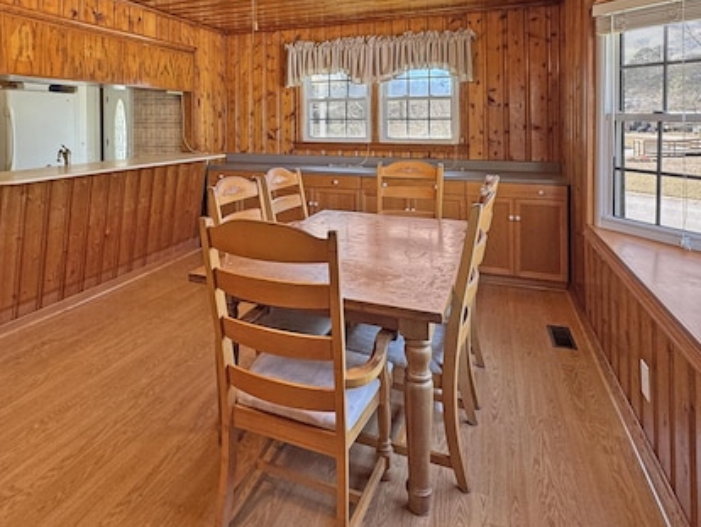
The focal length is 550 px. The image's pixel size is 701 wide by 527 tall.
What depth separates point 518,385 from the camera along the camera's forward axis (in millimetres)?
2855

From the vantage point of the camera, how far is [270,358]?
192cm

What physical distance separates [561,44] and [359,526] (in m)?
4.33

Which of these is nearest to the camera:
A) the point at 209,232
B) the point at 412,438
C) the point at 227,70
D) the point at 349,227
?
the point at 209,232

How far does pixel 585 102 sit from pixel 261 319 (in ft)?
8.10

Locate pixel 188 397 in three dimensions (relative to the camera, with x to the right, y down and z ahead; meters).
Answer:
(-0.78, 0.63, 2.60)

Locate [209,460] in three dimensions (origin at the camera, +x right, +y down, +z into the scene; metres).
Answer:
(-0.55, 0.75, 2.14)

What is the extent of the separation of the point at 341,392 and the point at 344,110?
4452 millimetres

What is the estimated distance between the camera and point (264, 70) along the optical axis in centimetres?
566

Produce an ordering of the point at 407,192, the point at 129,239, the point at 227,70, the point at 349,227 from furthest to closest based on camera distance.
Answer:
the point at 227,70, the point at 129,239, the point at 407,192, the point at 349,227

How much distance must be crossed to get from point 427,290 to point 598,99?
216 cm

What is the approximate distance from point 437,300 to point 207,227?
0.77 meters

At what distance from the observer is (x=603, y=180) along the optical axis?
338cm

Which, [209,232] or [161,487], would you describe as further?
[161,487]

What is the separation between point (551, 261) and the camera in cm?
449

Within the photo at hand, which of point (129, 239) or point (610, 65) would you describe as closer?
point (610, 65)

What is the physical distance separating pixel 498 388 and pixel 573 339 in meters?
0.92

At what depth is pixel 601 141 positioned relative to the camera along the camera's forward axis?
3361mm

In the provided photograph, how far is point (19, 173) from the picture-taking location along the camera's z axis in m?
3.38

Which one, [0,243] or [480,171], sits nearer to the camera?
[0,243]

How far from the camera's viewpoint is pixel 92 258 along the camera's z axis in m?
3.98

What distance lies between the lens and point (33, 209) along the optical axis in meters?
3.31

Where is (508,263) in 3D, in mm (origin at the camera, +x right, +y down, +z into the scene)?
(1261, -19, 4605)
